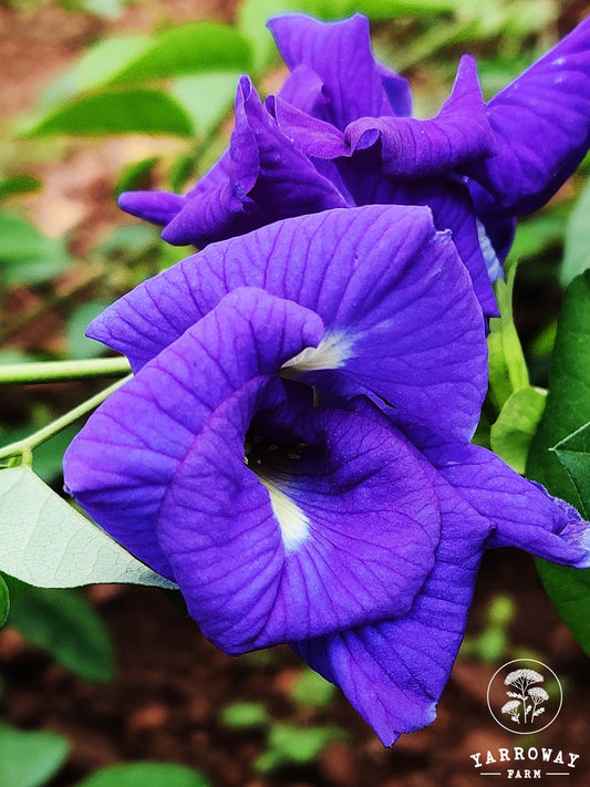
Q1. What's the depth to the green leaf seen at <163, 57>? A rough figure will do.
A1. 10 in

